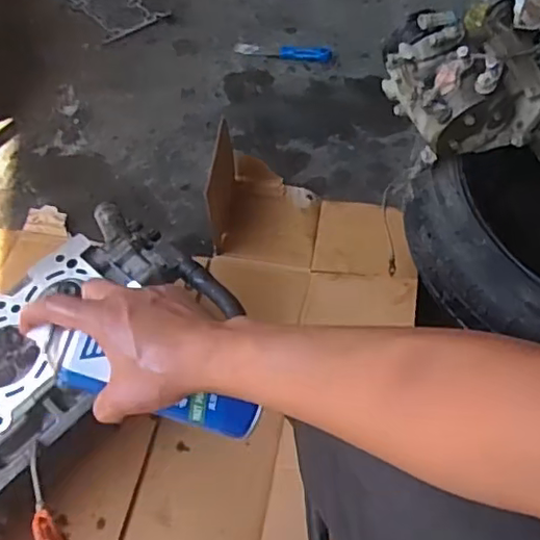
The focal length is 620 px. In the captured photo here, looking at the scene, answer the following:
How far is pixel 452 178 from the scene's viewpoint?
896mm

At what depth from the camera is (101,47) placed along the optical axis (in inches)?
52.63

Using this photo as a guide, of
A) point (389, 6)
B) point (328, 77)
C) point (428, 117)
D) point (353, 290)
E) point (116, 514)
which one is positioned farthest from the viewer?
point (389, 6)

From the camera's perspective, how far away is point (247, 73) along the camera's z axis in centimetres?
126.2

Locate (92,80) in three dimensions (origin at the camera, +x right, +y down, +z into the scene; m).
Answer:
(-0.366, -0.390, 1.272)

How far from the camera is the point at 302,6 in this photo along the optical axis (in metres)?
1.424

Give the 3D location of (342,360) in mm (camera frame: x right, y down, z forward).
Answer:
(41, 51, 356)

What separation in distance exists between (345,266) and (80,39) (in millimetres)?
829

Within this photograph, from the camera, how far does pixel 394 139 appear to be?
3.704 ft

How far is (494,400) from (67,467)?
633mm

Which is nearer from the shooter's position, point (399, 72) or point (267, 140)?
point (399, 72)

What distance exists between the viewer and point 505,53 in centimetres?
83.6

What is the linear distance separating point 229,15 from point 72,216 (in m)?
0.647

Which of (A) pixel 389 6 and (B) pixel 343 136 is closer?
(B) pixel 343 136

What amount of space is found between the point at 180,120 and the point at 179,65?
17.5 centimetres

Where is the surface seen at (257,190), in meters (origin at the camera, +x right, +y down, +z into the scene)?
(-0.021, -0.131, 1.034)

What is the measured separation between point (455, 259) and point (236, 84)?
24.71 inches

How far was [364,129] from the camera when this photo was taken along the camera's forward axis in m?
1.156

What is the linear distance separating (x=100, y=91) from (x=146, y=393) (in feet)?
3.149

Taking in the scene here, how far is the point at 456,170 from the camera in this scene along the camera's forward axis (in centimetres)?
90.7

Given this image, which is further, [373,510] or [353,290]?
[353,290]

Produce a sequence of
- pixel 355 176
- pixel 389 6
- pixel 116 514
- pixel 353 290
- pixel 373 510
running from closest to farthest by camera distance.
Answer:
1. pixel 373 510
2. pixel 116 514
3. pixel 353 290
4. pixel 355 176
5. pixel 389 6

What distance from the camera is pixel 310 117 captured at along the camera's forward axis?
1.180m
